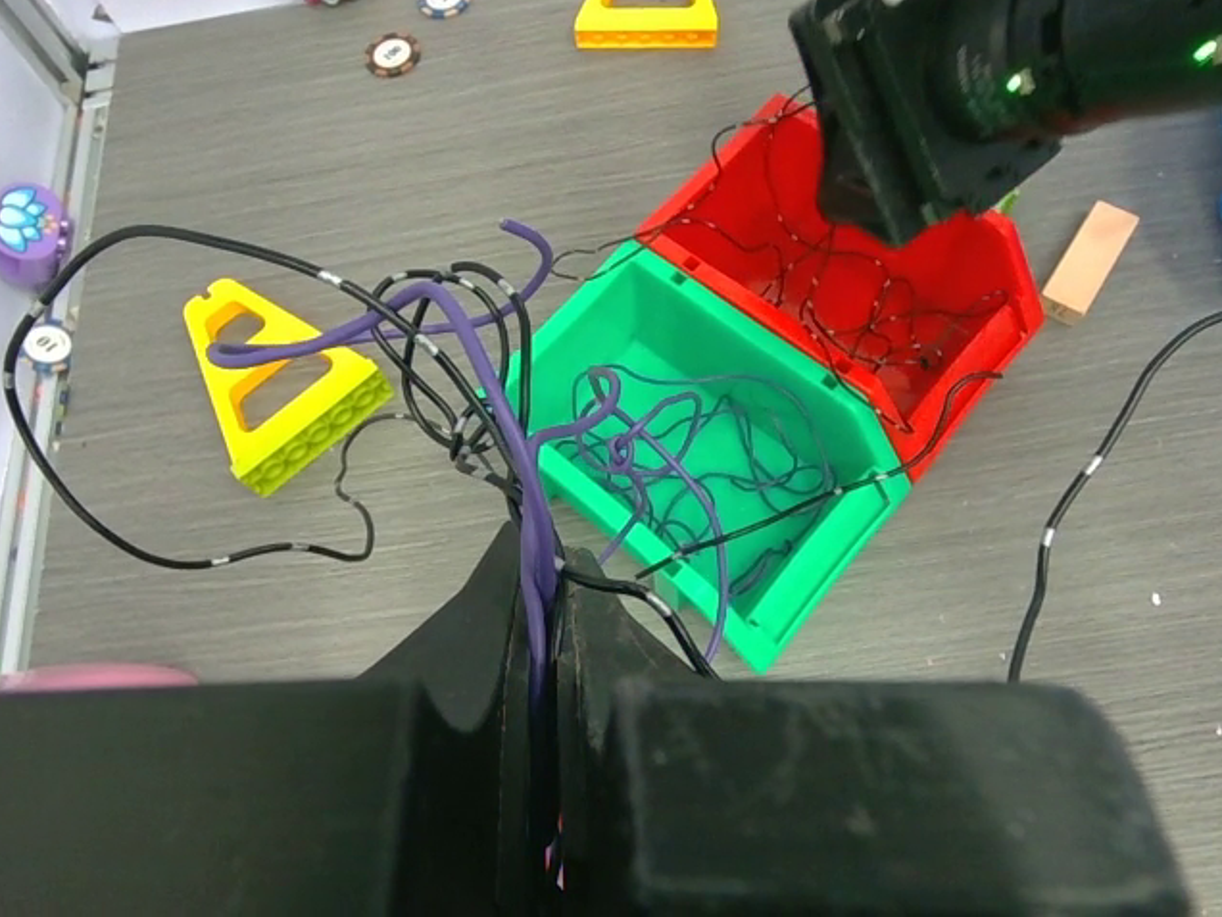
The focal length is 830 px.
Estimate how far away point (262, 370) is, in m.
0.496
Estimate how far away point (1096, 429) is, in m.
0.435
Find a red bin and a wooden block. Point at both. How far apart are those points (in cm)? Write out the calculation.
Red bin: at (915, 316), depth ≈ 46.6 cm
Wooden block: at (1113, 223), depth ≈ 46.4 cm
Gap in the image plane ≈ 12.3 cm
Depth gap = 46.6 - 46.4 = 0.2 cm
Straight-line distance = √(gap in the image plane² + depth gap²) = √(12.3² + 0.2²) = 12.3 cm
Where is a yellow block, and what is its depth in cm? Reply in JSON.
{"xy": [275, 450], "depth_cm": 45.2}
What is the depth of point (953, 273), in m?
0.439
